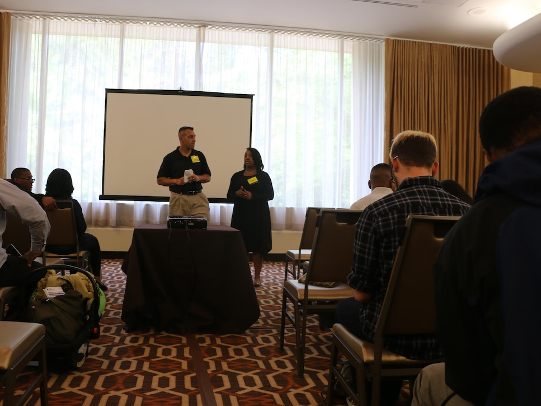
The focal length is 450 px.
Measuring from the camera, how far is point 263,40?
650 centimetres

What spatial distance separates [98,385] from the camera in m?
2.11

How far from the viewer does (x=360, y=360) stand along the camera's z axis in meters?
1.51

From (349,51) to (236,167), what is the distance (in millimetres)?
2524

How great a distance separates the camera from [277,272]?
5.66 m

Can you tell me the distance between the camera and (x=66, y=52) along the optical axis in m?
6.08

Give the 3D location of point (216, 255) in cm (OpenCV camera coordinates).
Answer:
(-35, 34, 293)

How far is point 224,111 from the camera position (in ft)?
20.2

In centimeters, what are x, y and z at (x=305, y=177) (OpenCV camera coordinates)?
(52, -37, 660)

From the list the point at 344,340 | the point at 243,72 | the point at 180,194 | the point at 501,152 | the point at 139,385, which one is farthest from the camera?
the point at 243,72

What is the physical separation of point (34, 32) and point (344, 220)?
5783 millimetres

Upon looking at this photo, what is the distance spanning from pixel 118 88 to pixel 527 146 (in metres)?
6.13

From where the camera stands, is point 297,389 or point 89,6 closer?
point 297,389

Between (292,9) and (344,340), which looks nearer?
(344,340)

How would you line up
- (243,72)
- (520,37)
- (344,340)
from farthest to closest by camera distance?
(243,72)
(520,37)
(344,340)

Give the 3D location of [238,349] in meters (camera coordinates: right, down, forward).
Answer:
(-0.20, 0.89, 2.72)

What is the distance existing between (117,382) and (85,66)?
203 inches

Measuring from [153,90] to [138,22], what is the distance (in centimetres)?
98

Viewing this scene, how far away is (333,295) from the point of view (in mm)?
2374

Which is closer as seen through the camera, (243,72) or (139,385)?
(139,385)

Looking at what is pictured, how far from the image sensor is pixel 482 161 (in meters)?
7.13

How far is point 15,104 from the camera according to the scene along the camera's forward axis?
605 centimetres

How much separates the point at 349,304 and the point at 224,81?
518 cm
